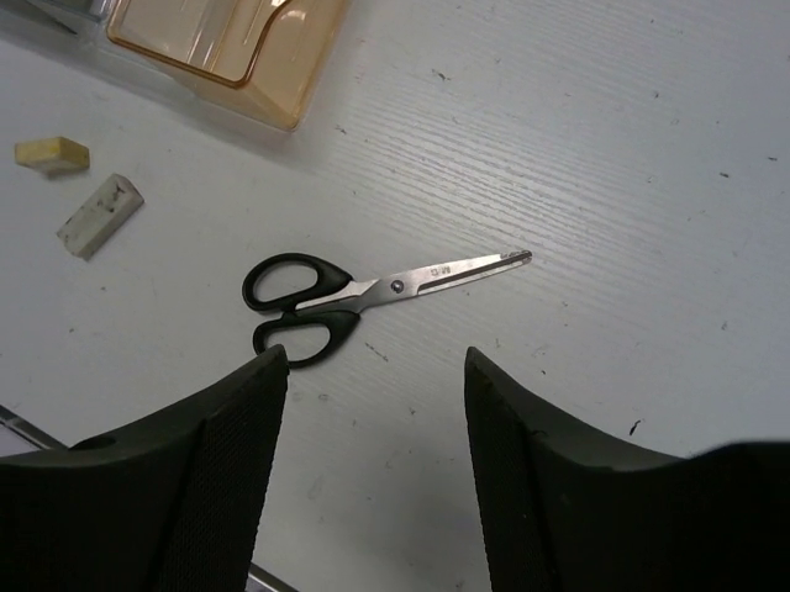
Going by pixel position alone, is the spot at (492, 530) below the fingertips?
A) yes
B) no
A
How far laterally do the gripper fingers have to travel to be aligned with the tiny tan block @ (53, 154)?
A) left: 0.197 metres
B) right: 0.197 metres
A
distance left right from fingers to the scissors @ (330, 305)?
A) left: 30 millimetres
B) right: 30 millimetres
A
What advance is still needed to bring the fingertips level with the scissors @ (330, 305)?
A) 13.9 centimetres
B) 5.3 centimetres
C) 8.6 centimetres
C
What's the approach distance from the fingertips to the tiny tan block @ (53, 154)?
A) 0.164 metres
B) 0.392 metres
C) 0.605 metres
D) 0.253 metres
A
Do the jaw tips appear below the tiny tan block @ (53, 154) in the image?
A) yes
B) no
A
